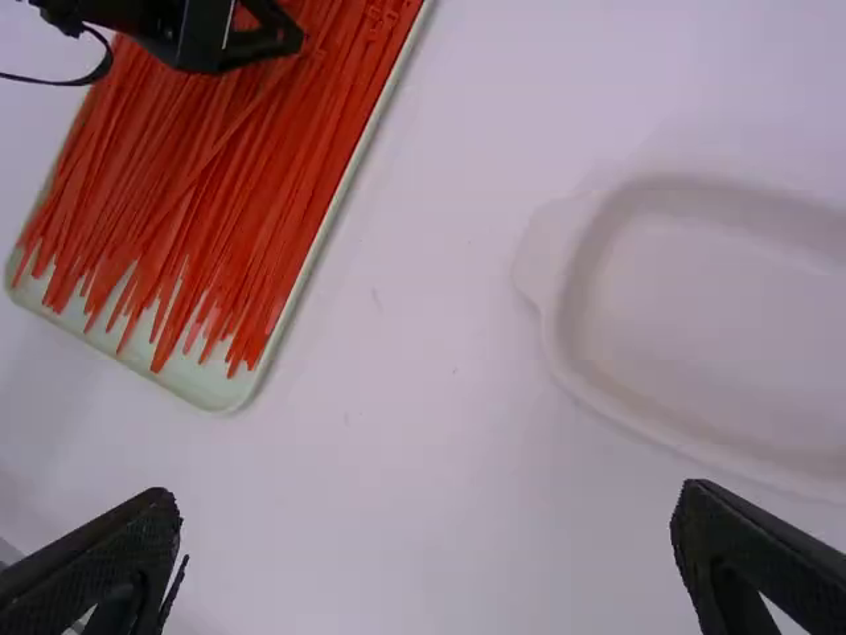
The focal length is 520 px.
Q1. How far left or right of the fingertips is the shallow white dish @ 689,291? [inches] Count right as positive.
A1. +6.0

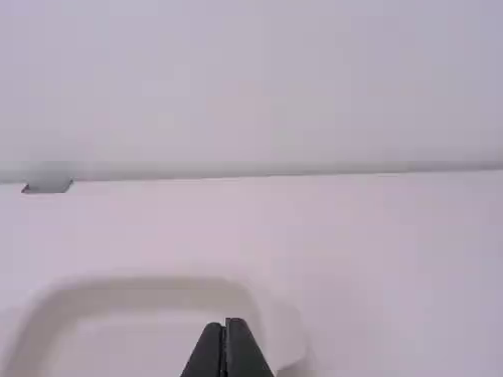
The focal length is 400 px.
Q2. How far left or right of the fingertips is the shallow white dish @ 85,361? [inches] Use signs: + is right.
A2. -4.4

